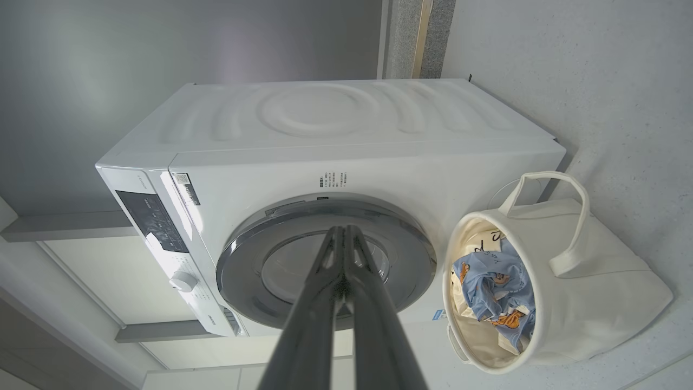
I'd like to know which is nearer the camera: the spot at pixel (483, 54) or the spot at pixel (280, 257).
The spot at pixel (280, 257)
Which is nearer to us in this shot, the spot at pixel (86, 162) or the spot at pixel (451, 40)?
The spot at pixel (451, 40)
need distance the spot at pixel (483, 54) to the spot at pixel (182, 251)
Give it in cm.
Approximately 92.1cm
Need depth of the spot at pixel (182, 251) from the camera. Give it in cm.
Approximately 55.2cm
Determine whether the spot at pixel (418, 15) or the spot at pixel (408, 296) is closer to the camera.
The spot at pixel (408, 296)
